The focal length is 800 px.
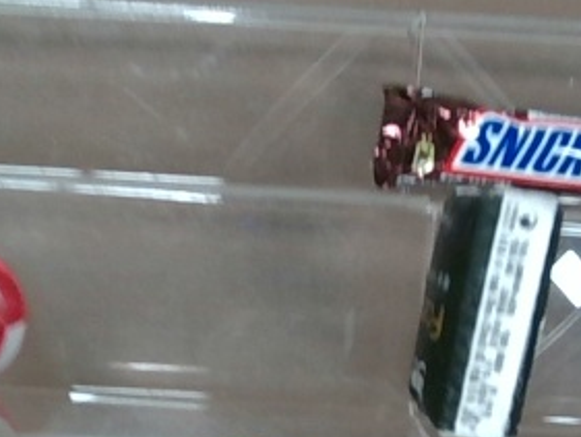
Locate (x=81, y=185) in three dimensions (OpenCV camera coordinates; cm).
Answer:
(-9.7, -1.5, 37.3)

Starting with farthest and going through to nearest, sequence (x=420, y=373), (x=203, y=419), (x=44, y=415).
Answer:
1. (x=203, y=419)
2. (x=44, y=415)
3. (x=420, y=373)

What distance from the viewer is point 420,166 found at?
0.338m

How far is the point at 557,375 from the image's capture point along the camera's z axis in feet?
1.218

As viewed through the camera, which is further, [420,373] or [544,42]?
[544,42]

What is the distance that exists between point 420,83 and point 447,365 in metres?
0.175

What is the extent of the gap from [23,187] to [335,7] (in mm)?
166

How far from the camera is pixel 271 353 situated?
0.373 m

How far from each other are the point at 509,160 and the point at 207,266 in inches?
5.57

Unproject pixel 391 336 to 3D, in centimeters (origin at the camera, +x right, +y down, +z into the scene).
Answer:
(4.8, 5.6, 37.5)

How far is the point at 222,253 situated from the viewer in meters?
0.374

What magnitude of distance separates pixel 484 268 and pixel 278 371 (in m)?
0.162

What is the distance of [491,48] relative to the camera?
38.2 cm

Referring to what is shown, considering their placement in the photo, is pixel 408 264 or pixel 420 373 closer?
pixel 420 373

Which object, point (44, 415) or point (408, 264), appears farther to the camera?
point (408, 264)

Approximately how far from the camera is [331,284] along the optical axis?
37.5 centimetres

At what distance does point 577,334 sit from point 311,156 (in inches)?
5.88

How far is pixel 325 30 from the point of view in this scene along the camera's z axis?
1.246 feet

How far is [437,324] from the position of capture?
25.5 centimetres

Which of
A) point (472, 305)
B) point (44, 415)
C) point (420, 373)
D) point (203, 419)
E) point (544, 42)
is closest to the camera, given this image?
point (472, 305)

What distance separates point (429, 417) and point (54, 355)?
19.7cm

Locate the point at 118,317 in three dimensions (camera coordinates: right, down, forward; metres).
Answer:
(-0.081, 0.047, 0.372)

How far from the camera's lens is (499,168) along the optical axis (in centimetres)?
33.2
